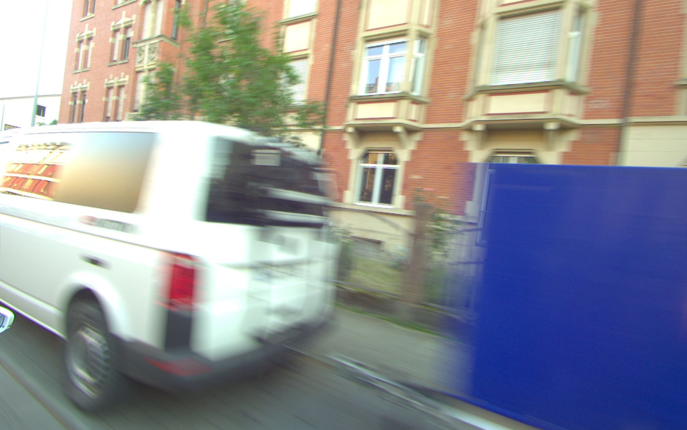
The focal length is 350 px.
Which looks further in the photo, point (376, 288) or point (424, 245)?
point (376, 288)

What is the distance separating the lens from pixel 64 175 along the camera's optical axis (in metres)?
2.87

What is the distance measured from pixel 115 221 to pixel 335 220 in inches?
62.1

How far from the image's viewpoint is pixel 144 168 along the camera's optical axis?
88.7 inches

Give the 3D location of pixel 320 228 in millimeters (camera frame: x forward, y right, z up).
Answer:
(2956, -203, -28)

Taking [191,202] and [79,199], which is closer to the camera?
[191,202]

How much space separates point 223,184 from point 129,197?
0.60 metres

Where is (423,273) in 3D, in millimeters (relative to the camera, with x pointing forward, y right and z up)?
(5071, 1124, -675)

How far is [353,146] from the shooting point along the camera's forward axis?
1285 cm

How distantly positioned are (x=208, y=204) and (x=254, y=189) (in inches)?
15.7

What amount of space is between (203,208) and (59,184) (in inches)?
62.5

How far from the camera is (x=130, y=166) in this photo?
2.29 meters

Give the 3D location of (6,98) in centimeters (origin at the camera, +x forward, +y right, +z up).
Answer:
(3657, -3505, 1257)

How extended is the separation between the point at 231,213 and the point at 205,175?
29 centimetres

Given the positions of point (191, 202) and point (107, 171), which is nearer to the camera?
point (191, 202)

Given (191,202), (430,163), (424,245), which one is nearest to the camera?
(191,202)

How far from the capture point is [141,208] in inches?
86.5

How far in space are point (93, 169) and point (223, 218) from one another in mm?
1210

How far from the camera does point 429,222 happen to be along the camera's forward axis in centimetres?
511

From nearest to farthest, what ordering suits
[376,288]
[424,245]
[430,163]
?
[424,245], [376,288], [430,163]

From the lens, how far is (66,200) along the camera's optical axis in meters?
2.64

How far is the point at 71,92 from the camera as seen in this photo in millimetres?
25143

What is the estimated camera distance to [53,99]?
1574 inches
